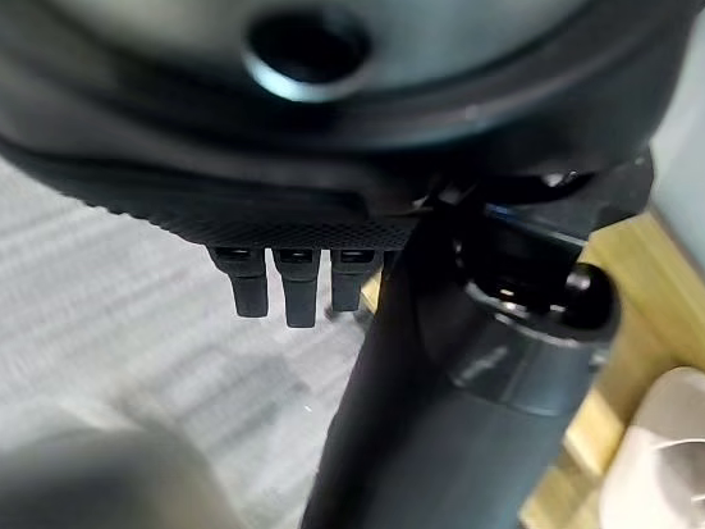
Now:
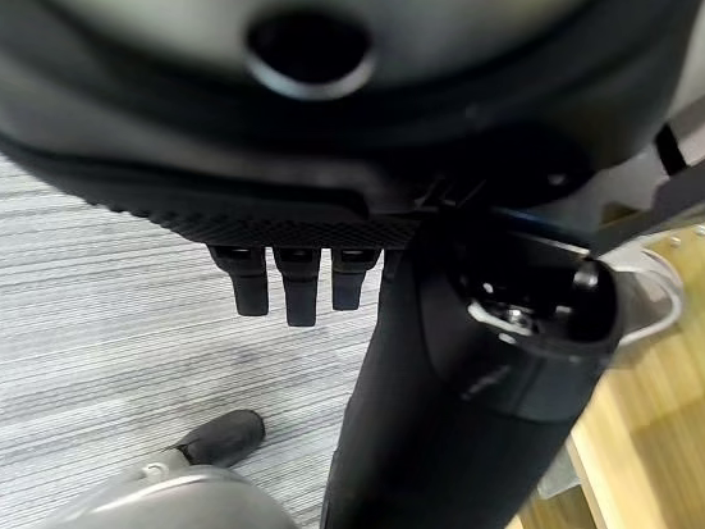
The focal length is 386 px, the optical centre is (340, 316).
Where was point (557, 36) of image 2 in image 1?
on the gripper
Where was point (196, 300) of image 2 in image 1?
[135, 324]
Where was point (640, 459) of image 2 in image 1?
hidden
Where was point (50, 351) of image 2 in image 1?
out of view
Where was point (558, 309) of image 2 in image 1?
on the gripper
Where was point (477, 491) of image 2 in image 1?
on the gripper
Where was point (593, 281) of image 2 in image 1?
on the gripper
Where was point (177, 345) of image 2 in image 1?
[129, 374]
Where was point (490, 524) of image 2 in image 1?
on the gripper
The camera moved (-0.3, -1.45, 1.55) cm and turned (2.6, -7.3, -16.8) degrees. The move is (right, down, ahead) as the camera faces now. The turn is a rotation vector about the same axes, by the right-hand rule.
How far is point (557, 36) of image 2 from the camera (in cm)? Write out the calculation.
In image 1: it moves with the camera, so can't triangulate
Depth by eye ≈ 4.2 cm
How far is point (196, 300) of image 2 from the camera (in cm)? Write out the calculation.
In image 1: (135, 324)
Lens distortion: small
Corrected for the turn = (135, 324) rotated by (-2.6, 7.3, 16.8) degrees = (197, 291)
Shift in y = 291 − 300 = -9 px, too small to triangulate
Depth by eye ≈ 57.3 cm
